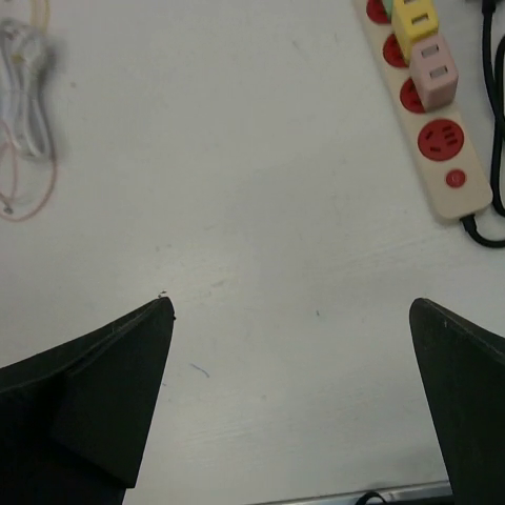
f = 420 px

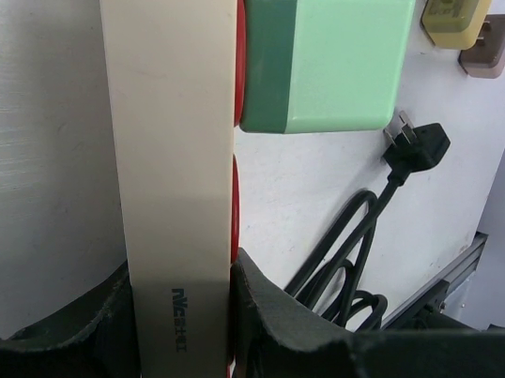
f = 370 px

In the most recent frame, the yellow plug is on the right.
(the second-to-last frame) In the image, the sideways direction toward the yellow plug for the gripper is right.
